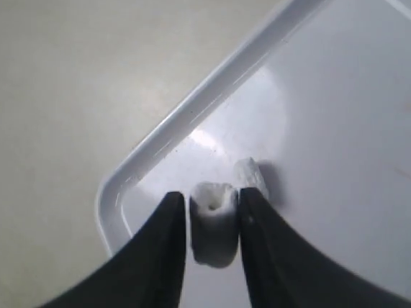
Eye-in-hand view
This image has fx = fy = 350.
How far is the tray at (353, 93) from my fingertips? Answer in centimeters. 11.1
